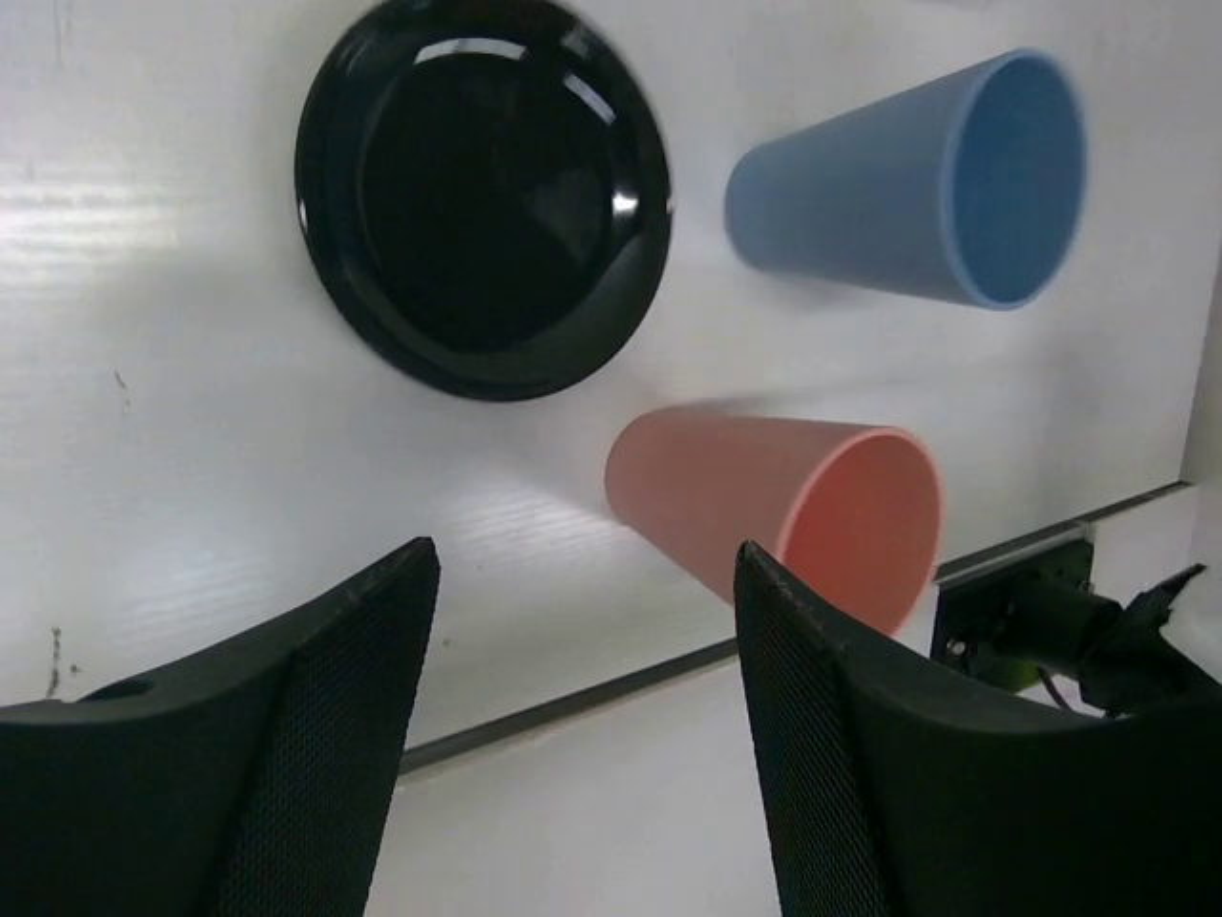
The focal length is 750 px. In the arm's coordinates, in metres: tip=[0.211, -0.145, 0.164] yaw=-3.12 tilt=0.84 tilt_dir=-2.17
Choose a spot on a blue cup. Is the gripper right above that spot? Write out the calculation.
Blue cup: pixel (940, 191)
Going straight down, the gripper lands at: (363, 422)
Offset right in the image ≈ 0.160 m
Offset up in the image ≈ 0.083 m
Image right, in the arm's axes = (cos(yaw), sin(yaw)) = (cos(-3.12), sin(-3.12)) = (-1.000, -0.022)
Image up, in the arm's axes = (-sin(yaw), cos(yaw)) = (0.022, -1.000)
Move = offset right * image right + offset up * image up = 0.160 * (-1.000, -0.022) + 0.083 * (0.022, -1.000) = (-0.158, -0.087) m
New position = tip + move = (0.211, -0.145) + (-0.158, -0.087) = (0.053, -0.232) m
Distance to move = sqrt((-0.158)^2 + (-0.087)^2) = 0.180 m
Lined up (within 0.02 m)? 0.180 >= 0.02, so no
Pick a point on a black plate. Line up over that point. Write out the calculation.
Black plate: pixel (485, 176)
Going straight down, the gripper lands at: (363, 422)
Offset right in the image ≈ 0.049 m
Offset up in the image ≈ 0.091 m
Image right, in the arm's axes = (cos(yaw), sin(yaw)) = (cos(-3.12), sin(-3.12)) = (-1.000, -0.022)
Image up, in the arm's axes = (-sin(yaw), cos(yaw)) = (0.022, -1.000)
Move = offset right * image right + offset up * image up = 0.049 * (-1.000, -0.022) + 0.091 * (0.022, -1.000) = (-0.047, -0.092) m
New position = tip + move = (0.211, -0.145) + (-0.047, -0.092) = (0.164, -0.237) m
Distance to move = sqrt((-0.047)^2 + (-0.092)^2) = 0.103 m
Lined up to begin with (within 0.02 m)? 0.103 >= 0.02, so no
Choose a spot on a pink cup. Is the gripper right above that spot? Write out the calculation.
Pink cup: pixel (842, 497)
Going straight down, the gripper lands at: (363, 422)
Offset right in the image ≈ 0.170 m
Offset up in the image ≈ -0.033 m
Image right, in the arm's axes = (cos(yaw), sin(yaw)) = (cos(-3.12), sin(-3.12)) = (-1.000, -0.022)
Image up, in the arm's axes = (-sin(yaw), cos(yaw)) = (0.022, -1.000)
Move = offset right * image right + offset up * image up = 0.170 * (-1.000, -0.022) + (-0.033) * (0.022, -1.000) = (-0.171, 0.029) m
New position = tip + move = (0.211, -0.145) + (-0.171, 0.029) = (0.040, -0.116) m
Distance to move = sqrt((-0.171)^2 + 0.029^2) = 0.173 m
Lined up (within 0.02 m)? 0.173 >= 0.02, so no
